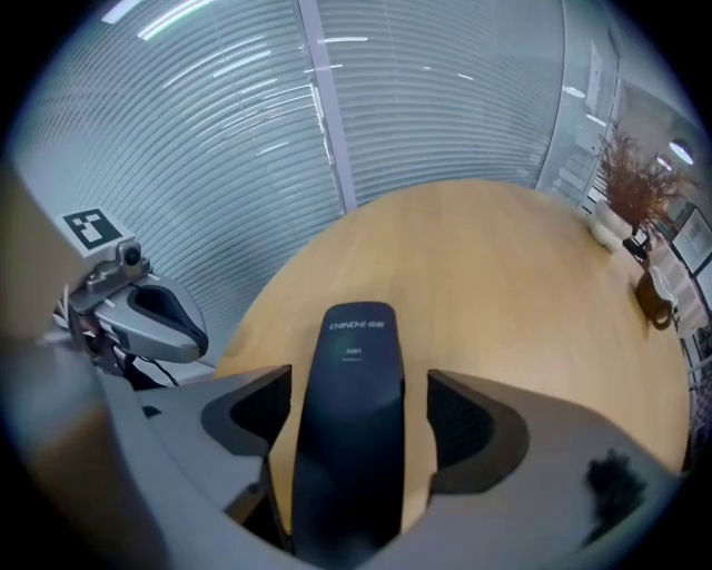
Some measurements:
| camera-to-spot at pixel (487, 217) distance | 22.8 cm. |
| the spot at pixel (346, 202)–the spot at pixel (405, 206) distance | 20.7 cm. |
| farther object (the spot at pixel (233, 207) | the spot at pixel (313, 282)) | The spot at pixel (233, 207). |
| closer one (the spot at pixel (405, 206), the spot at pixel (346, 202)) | The spot at pixel (405, 206). |
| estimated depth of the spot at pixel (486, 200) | 26.2 cm. |
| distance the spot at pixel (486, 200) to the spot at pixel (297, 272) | 36.8 cm. |
